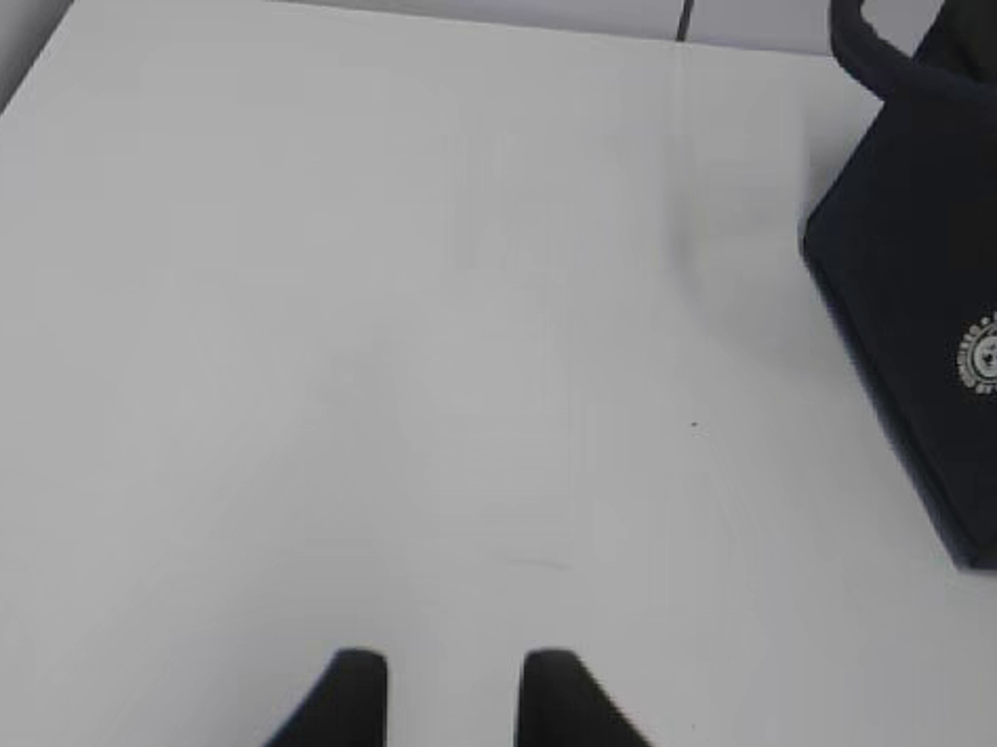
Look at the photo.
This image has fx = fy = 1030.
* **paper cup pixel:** paper cup not found
* **bag pixel:** (987, 358)
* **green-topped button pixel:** not in view
